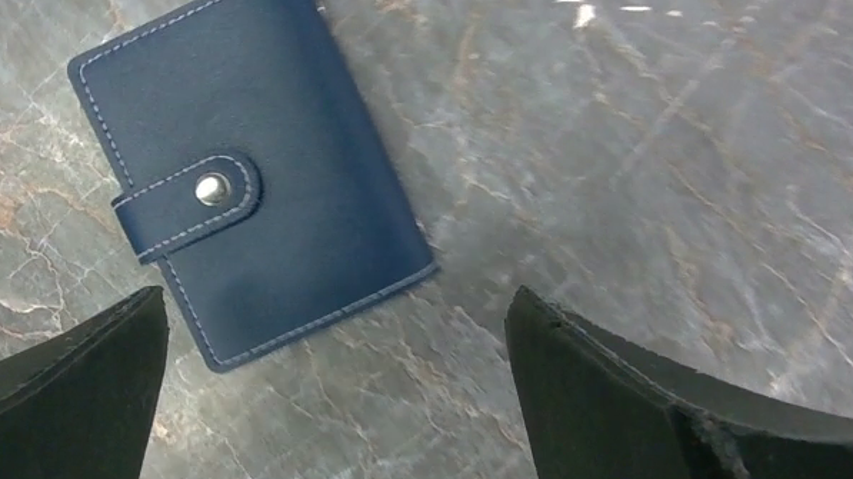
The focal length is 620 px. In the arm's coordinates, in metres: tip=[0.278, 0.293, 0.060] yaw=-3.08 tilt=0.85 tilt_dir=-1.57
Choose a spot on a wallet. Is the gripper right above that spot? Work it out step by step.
Wallet: pixel (263, 208)
Spot straight below the gripper: (330, 280)
Gap right in the picture ≈ -0.019 m
Gap up in the picture ≈ 0.022 m
Picture right, in the arm's axes = (cos(yaw), sin(yaw)) = (cos(-3.08), sin(-3.08)) = (-0.998, -0.062)
Picture up, in the arm's axes = (-sin(yaw), cos(yaw)) = (0.062, -0.998)
Move = gap right * picture right + gap up * picture up = -0.019 * (-0.998, -0.062) + 0.022 * (0.062, -0.998) = (0.020, -0.021) m
New position = tip + move = (0.278, 0.293) + (0.020, -0.021) = (0.298, 0.272) m
Length of the move = sqrt(0.020^2 + (-0.021)^2) = 0.029 m
Lined up (within 0.02 m)? 0.029 >= 0.02, so no
